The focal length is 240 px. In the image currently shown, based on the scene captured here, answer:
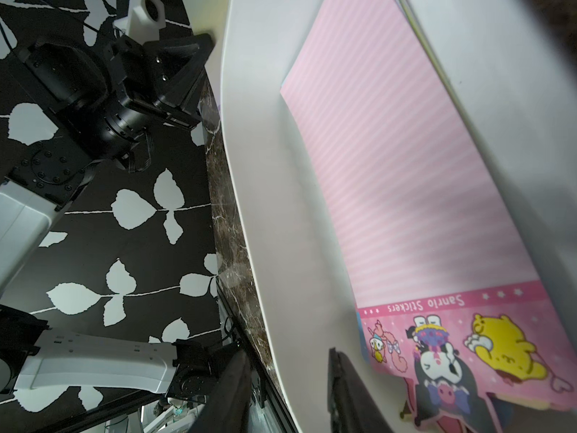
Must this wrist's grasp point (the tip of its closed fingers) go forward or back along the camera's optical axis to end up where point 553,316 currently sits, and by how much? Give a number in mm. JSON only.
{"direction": "back", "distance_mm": 18}

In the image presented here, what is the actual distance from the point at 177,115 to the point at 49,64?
130mm

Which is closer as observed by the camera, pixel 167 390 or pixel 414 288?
pixel 414 288

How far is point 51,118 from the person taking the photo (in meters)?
0.267

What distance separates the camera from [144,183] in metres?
0.649

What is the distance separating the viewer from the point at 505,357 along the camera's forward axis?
8.7 cm

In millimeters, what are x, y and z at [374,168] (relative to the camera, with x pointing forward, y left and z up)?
(137, -48, 25)

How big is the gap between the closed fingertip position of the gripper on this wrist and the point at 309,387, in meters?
0.072

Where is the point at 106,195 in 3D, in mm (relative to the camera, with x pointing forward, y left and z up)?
(616, 465, 49)

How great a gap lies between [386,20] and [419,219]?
90 millimetres

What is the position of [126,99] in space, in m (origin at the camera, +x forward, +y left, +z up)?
(0.248, 0.166, 0.111)

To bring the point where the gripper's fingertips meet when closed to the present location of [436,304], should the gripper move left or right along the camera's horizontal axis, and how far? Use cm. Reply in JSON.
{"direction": "right", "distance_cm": 6.8}

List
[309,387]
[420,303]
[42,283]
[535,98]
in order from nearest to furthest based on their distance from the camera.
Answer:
[535,98]
[420,303]
[309,387]
[42,283]

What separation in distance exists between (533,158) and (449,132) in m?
0.028

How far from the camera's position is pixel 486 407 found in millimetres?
91

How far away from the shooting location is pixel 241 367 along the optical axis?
0.080m

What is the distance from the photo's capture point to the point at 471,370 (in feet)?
0.317

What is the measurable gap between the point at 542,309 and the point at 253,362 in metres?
0.451

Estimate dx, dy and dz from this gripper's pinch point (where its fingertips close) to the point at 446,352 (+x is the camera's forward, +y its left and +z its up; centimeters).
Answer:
(1.2, -7.0, -0.3)

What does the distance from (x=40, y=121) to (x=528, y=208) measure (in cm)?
80.5

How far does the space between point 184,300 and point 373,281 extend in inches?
28.65

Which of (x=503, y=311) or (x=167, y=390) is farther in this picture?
(x=167, y=390)

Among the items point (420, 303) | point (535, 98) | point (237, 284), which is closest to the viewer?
point (535, 98)

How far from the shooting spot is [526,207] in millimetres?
86

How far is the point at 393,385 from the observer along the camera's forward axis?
132 mm

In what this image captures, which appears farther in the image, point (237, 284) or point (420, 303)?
point (237, 284)

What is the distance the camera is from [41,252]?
57.1 cm
